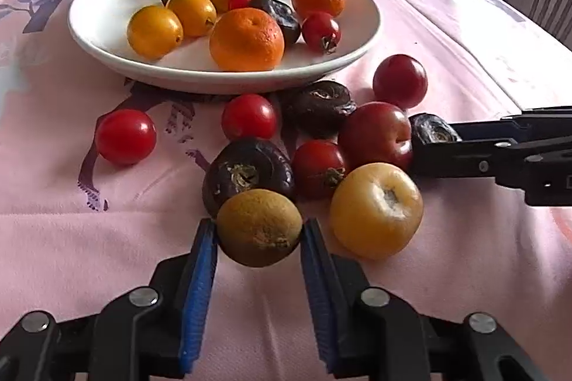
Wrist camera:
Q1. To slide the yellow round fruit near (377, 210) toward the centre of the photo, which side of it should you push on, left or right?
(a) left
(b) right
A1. (b) right

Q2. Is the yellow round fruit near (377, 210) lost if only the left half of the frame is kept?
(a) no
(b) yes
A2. (b) yes

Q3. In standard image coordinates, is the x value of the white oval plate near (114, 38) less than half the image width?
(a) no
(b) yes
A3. (b) yes

